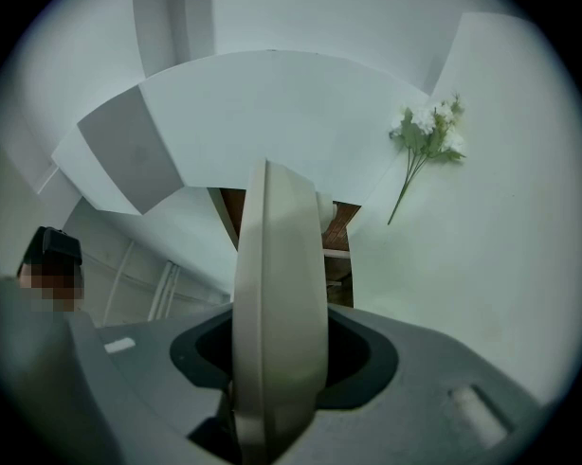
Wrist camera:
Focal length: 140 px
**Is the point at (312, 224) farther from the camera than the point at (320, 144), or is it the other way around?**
The point at (320, 144).

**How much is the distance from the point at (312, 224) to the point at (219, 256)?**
About 129 cm.

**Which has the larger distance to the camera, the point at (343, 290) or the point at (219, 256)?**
The point at (343, 290).

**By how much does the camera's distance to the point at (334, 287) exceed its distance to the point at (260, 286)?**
About 215 cm.

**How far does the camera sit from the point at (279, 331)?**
About 7 cm.

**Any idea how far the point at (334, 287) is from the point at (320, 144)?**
About 228 cm.

